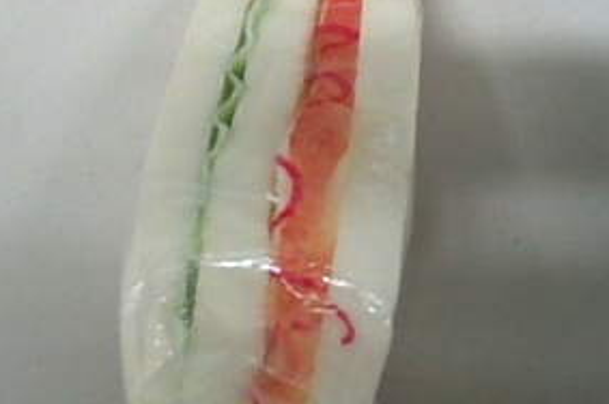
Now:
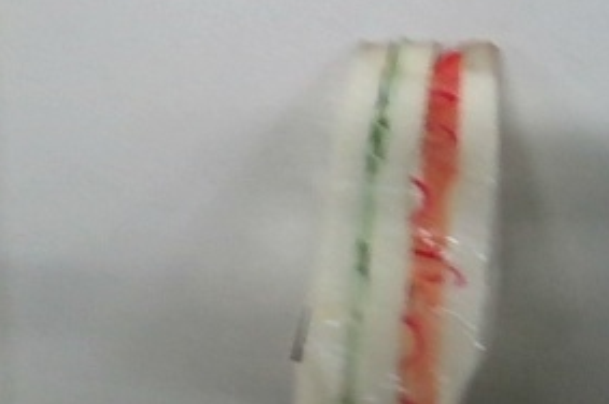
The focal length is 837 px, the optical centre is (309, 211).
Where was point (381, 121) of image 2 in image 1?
[240, 75]
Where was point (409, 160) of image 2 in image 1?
[278, 129]
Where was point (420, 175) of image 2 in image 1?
[292, 151]
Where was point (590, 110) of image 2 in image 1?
[562, 31]
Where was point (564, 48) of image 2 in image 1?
out of view
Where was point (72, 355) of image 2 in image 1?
out of view
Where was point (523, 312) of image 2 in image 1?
[486, 326]
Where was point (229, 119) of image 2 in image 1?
[47, 81]
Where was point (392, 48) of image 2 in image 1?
out of view
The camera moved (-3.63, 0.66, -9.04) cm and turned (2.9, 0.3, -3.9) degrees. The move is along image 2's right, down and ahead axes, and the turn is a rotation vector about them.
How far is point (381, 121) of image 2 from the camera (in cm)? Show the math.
Same point in image 1: (240, 75)
Lens distortion: small
Corrected for the turn = (240, 75) rotated by (-2.9, -0.3, 3.9) degrees = (244, 114)
Shift in x = 244 - 381 = -137 px
Pixels from centre = 244 - 309 = -65 px
Depth = (focal length · move right - pixels from centre · move ahead) / shift = (837 · (-3.63) - (-65) · (-9.04)) / (-137) = (-3038.31 - 587.6) / (-137) = -3625.91 / (-137) = 26.5 cm
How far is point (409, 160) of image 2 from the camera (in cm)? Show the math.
Same point in image 1: (278, 129)
Lens distortion: small
Corrected for the turn = (278, 129) rotated by (-2.9, -0.3, 3.9) degrees = (278, 169)
Shift in x = 278 - 409 = -131 px
Pixels from centre = 278 - 309 = -31 px
Depth = (focal length · move right - pixels from centre · move ahead) / shift = (837 · (-3.63) - (-31) · (-9.04)) / (-131) = (-3038.31 - 280.24) / (-131) = -3318.55 / (-131) = 25.3 cm
